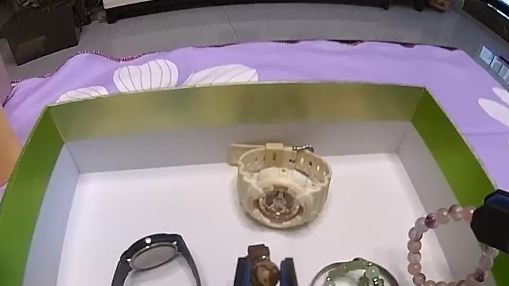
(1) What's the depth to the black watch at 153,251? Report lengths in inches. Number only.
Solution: 6.9
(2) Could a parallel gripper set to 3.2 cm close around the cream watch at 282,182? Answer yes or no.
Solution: No
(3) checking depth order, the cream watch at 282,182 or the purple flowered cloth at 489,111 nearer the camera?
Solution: cream watch
